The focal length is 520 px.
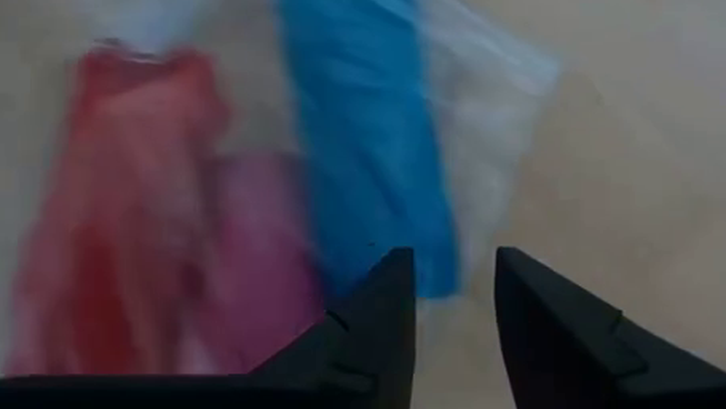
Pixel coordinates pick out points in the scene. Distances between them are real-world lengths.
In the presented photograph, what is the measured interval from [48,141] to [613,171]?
205 mm

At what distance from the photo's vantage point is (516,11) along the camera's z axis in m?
0.190

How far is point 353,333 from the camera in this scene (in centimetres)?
6.8

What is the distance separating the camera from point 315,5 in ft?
0.487

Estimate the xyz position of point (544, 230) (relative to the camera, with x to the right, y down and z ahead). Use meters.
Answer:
(0.064, 0.009, 0.179)

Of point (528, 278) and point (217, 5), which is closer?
point (528, 278)

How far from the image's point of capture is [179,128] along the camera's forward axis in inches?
6.05

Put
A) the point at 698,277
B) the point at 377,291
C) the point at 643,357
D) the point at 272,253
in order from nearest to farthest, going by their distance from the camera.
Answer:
1. the point at 643,357
2. the point at 377,291
3. the point at 272,253
4. the point at 698,277

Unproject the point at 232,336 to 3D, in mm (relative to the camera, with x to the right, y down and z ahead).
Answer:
(-35, 35, 144)

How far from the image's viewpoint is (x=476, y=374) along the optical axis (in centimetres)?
17.5

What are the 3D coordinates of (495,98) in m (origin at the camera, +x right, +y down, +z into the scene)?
(0.049, -0.039, 0.187)

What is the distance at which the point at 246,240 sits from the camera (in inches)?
5.84

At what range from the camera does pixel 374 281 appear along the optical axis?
0.086 metres

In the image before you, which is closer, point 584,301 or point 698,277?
point 584,301

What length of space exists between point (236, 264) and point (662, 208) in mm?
144

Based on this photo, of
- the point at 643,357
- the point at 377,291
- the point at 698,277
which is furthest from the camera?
the point at 698,277

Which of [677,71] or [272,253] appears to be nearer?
[272,253]

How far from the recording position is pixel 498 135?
0.185 metres

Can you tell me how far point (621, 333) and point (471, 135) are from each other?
127 millimetres

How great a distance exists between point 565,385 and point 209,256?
107mm

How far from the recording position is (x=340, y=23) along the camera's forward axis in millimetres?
147

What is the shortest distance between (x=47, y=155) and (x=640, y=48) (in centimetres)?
22.2

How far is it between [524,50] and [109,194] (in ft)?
0.479
